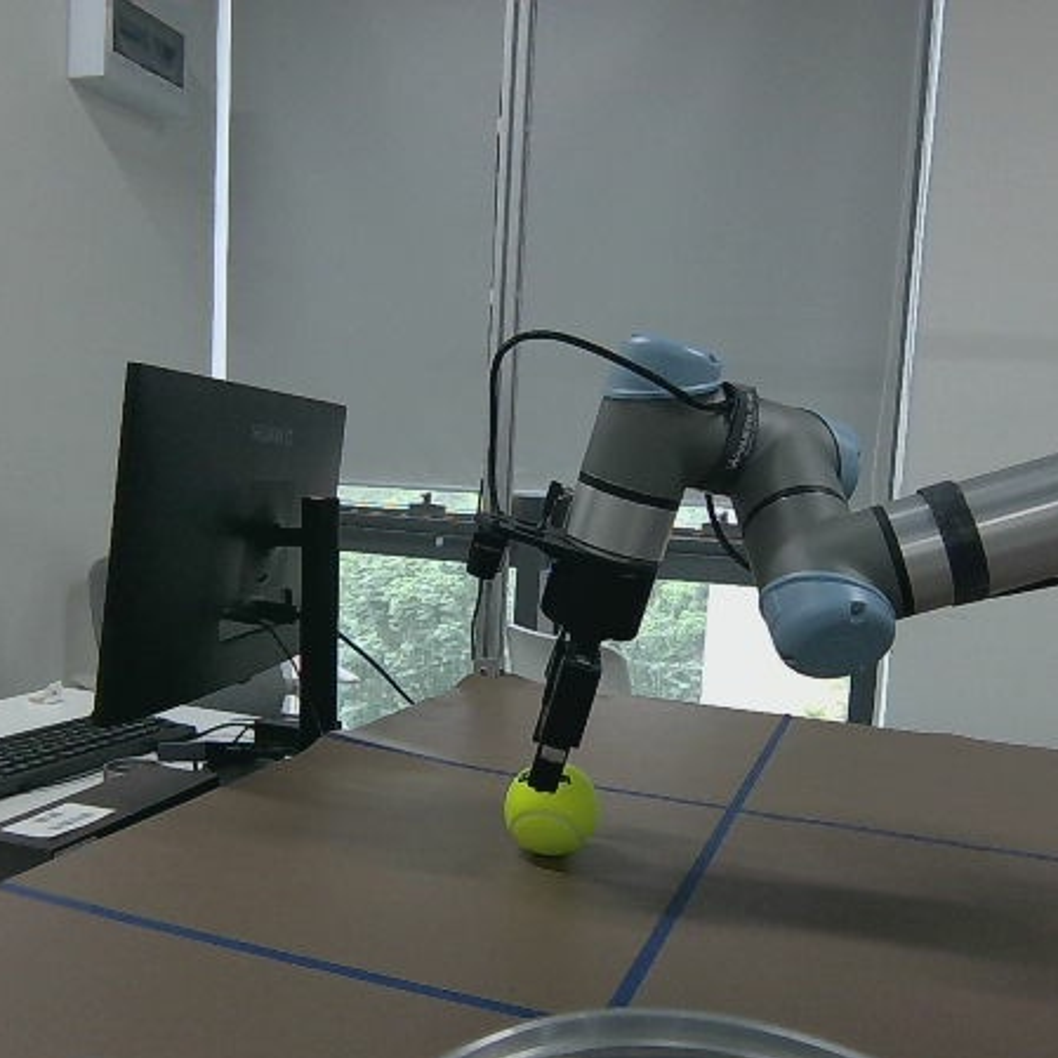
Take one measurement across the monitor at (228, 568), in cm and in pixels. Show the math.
Real size ≈ 31.4 cm
Edge pixels: (216, 691), (247, 387)
Size in the image = √((247 − 216)² + (691 − 387)²) = 306 px
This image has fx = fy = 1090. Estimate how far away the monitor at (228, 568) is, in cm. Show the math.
Distance from the camera = focal length × real size / size in the image = 1090 × 31.4 / 306 = 111.8 cm
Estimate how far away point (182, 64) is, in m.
2.57
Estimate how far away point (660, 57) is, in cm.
247.6
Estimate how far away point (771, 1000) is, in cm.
60.2
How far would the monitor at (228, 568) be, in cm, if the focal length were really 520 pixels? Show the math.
Distance from the camera = focal length × real size / size in the image = 520 × 31.4 / 306 = 53.4 cm
